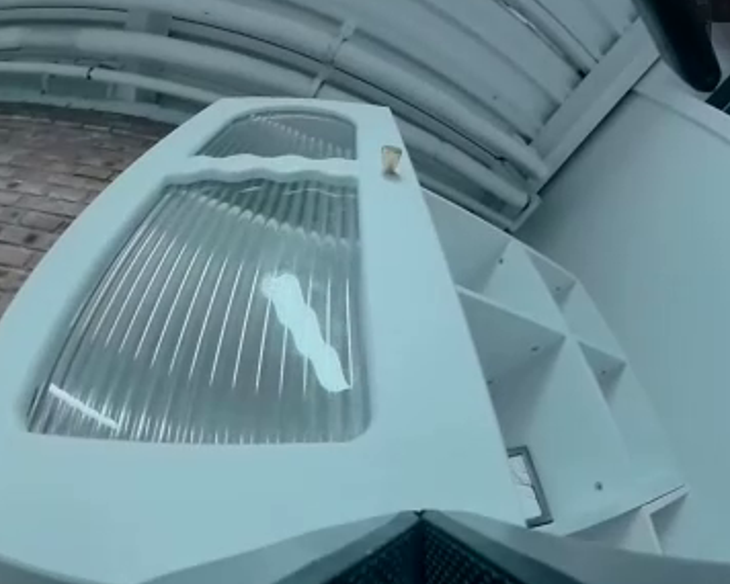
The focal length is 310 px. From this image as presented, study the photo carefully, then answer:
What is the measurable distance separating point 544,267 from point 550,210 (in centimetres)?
87.5

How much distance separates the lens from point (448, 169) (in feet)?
4.133

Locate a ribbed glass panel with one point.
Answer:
[208, 326]

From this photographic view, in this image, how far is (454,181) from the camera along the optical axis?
1.322m

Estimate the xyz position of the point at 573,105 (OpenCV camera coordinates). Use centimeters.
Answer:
(100.6, -102.0, 132.7)

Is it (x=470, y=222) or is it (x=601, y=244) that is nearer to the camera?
(x=470, y=222)

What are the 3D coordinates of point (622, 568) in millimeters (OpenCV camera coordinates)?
(56, 58, 36)

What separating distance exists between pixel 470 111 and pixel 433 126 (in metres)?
0.157

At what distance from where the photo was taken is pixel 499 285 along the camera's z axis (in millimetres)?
732

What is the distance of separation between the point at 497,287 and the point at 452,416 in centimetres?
68.0

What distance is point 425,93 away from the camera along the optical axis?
3.465ft

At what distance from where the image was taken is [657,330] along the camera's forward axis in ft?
2.537

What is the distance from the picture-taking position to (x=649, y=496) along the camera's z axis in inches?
11.36

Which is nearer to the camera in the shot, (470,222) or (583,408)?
(583,408)

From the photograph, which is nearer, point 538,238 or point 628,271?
point 628,271

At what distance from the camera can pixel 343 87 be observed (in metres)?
1.093

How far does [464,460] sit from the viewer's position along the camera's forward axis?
0.113m

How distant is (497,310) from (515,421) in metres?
0.261
